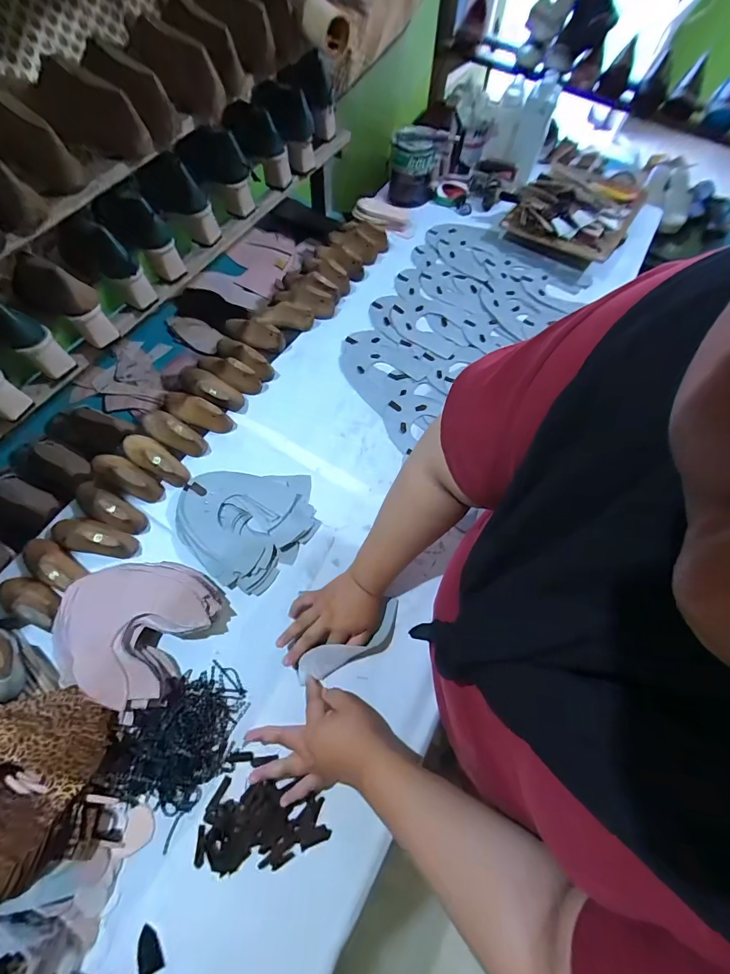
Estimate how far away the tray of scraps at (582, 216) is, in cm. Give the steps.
Endpoints: (524, 187), (623, 241)
Real size ≈ 28.3 cm
Size in the image = √((623 - 524)² + (241 - 187)²) = 113 px
Focal length ≈ 380 px
Depth = focal length · real size / size in the image = 380 · 28.3 / 113 = 95.2 cm
